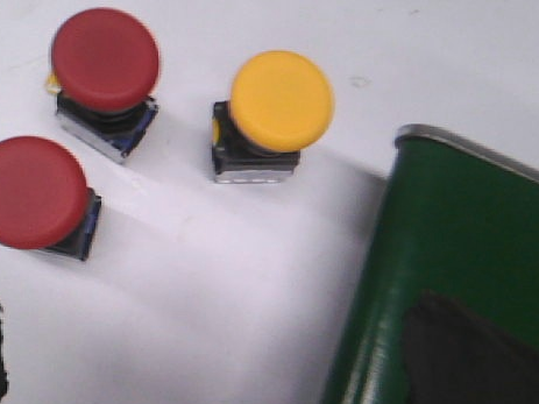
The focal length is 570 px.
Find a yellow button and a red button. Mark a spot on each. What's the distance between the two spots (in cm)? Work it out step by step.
Yellow button: pixel (282, 104), depth: about 20.3 cm
Red button: pixel (28, 195), depth: about 18.7 cm
Offset across the image: about 9.1 cm
Depth offset = 20.3 - 18.7 = 1.6 cm
Distance = sqrt(offset across the image^2 + depth offset^2) = sqrt(9.1^2 + 1.6^2) = 9.2 cm
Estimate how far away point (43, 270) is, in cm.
25.4
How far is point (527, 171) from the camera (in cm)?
21.4
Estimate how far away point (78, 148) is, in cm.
26.7
